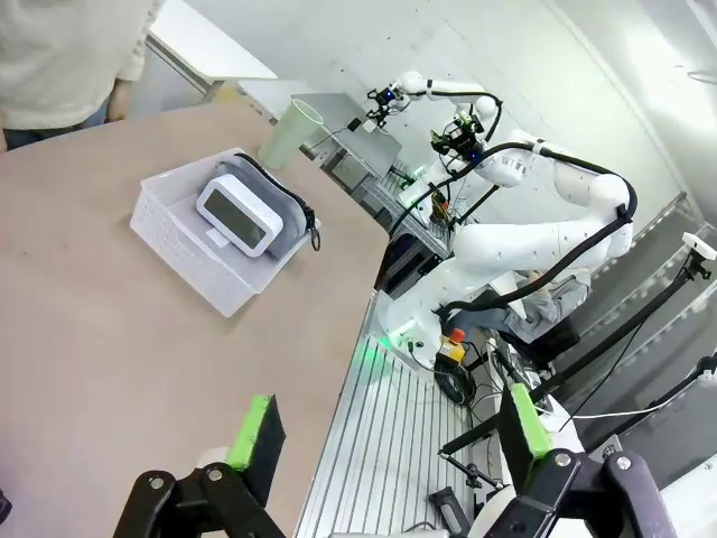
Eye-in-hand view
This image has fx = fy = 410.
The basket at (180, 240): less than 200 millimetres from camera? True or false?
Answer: false
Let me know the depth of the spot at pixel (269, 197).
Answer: 650 millimetres
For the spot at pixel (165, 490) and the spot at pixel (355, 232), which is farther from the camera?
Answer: the spot at pixel (355, 232)
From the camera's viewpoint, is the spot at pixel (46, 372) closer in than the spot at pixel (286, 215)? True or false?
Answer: true
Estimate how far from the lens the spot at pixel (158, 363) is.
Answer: 408 millimetres
